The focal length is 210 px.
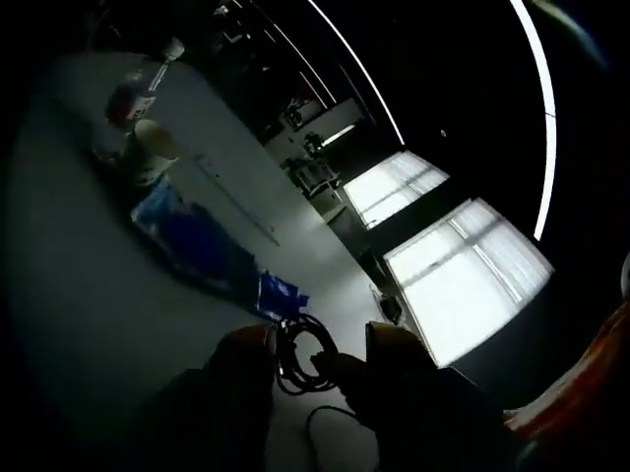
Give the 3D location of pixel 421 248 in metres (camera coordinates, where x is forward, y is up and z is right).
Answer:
(2.622, -0.197, 1.382)

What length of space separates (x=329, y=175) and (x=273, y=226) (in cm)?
294.1

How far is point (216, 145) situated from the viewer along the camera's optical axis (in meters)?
0.482

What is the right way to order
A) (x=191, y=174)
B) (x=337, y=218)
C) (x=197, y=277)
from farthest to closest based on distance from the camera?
1. (x=337, y=218)
2. (x=191, y=174)
3. (x=197, y=277)

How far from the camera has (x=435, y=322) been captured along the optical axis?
6.291 feet

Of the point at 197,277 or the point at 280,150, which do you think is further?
the point at 280,150

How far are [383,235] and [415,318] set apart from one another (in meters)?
1.395

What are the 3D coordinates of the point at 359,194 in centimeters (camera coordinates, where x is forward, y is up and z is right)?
(412.6, 80.6, 78.4)

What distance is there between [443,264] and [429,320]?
0.743 metres

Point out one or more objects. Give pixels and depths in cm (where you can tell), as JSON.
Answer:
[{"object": "pale cup", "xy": [155, 149], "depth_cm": 16.5}, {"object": "clear bottle", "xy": [146, 84]}, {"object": "coiled black cable", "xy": [300, 356]}]

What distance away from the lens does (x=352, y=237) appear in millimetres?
1648

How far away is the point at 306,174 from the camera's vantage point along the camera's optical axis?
326.5 cm

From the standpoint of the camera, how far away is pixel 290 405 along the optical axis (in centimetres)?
22.9

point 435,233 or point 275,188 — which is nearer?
point 275,188

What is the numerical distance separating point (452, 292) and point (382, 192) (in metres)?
2.352

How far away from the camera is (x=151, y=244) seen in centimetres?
18.6

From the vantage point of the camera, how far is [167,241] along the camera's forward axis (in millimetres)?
210

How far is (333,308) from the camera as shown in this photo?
60.9 cm
